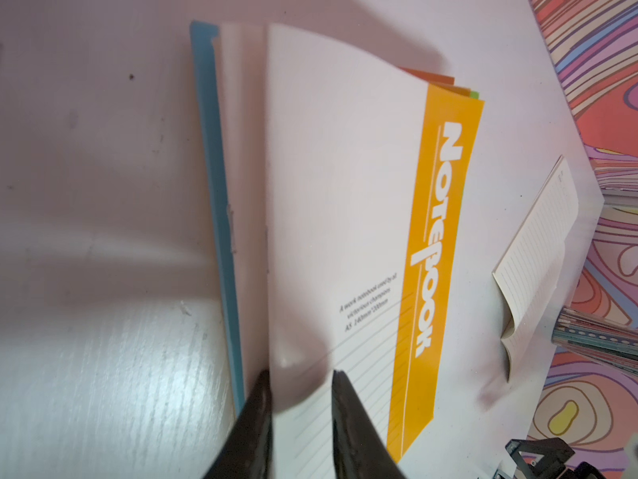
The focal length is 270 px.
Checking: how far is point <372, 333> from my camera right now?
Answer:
4.9 in
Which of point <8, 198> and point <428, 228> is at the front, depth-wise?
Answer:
point <8, 198>
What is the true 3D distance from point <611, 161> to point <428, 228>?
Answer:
26.1 in
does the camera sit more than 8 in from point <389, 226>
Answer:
no
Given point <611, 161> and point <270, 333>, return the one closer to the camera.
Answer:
point <270, 333>
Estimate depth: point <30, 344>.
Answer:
3.0 in
